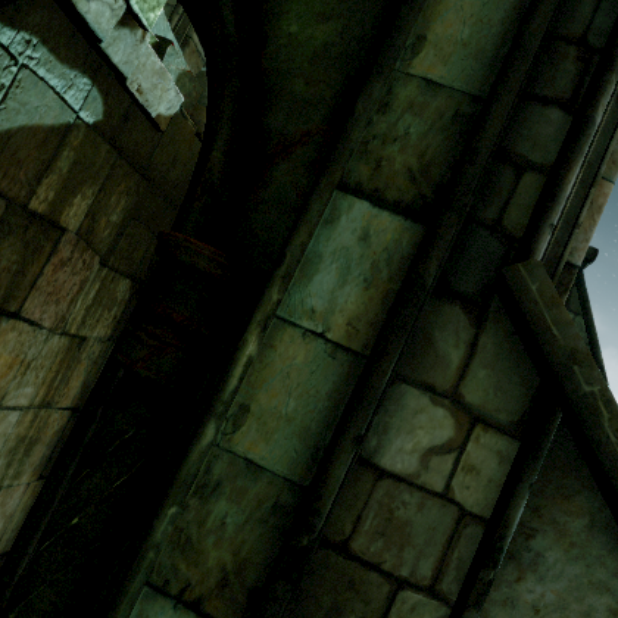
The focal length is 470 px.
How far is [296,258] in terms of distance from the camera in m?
1.63

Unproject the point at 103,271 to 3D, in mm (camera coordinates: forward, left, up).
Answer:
(5460, 2214, 380)

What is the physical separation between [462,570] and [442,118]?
151 cm

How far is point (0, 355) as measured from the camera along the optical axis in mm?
4640

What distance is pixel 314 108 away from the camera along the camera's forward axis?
6.02 feet

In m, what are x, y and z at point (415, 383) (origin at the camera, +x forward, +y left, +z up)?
(1.54, -0.36, -0.25)

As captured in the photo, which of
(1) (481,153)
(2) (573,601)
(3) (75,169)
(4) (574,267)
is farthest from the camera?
(3) (75,169)

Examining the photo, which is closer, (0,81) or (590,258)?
(0,81)

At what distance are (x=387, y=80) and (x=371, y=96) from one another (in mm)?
100

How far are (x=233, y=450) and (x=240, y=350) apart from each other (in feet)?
1.08

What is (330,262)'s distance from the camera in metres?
1.63

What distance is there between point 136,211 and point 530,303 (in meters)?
4.98

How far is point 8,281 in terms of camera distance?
442 cm

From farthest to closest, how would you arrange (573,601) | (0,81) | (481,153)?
(0,81) → (481,153) → (573,601)

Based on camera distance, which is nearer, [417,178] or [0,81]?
[417,178]

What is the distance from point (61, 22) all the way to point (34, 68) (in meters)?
0.42

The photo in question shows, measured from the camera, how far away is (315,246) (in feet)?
5.41

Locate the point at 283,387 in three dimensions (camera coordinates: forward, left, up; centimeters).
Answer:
(156, 8, -27)

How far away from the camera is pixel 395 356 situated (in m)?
1.50

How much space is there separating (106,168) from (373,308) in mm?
4246

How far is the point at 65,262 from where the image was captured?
4.93m

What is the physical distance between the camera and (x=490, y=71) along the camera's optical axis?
1.67 m
